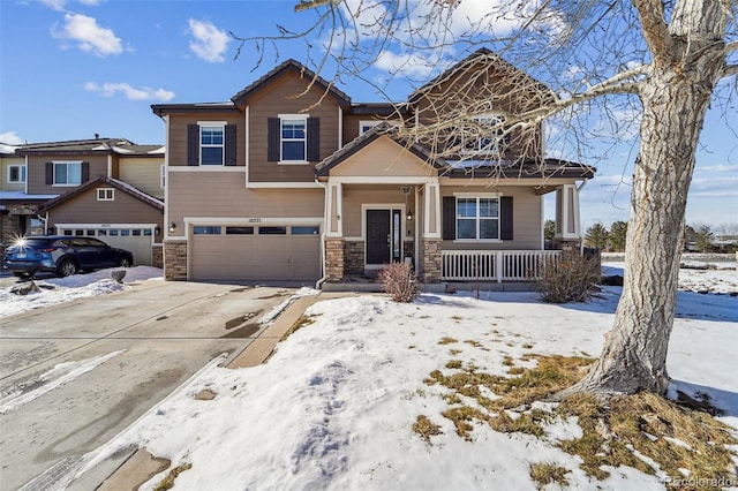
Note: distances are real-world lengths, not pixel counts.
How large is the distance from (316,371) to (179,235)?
10943 millimetres

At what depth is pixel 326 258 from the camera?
32.9 feet

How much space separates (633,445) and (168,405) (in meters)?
4.07

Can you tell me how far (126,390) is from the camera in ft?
12.9

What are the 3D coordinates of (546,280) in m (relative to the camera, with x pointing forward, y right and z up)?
(8.50, 4.27, -0.85)

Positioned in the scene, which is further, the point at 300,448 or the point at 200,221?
the point at 200,221

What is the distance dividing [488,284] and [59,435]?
9281 mm

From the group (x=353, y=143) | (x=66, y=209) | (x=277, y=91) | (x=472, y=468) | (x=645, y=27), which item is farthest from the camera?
(x=66, y=209)

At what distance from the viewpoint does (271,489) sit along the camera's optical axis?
2268mm

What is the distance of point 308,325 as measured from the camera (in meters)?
6.12

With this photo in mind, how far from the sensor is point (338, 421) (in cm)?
301

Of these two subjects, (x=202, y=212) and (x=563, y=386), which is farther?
(x=202, y=212)

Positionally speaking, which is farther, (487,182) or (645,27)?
(487,182)

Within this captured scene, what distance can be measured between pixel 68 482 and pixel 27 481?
332 mm

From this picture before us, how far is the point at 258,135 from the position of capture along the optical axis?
12.2m

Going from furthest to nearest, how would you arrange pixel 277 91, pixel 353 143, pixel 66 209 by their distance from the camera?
pixel 66 209 → pixel 277 91 → pixel 353 143

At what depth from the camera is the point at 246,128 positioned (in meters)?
12.3

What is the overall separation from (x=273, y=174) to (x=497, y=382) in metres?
10.3

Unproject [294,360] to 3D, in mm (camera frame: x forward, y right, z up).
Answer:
(4426, -934, -1441)

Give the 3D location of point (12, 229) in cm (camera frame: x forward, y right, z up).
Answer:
(1797, -1819, 79)

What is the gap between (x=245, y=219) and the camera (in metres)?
12.8

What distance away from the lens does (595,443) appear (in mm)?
2760

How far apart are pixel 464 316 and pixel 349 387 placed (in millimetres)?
3882
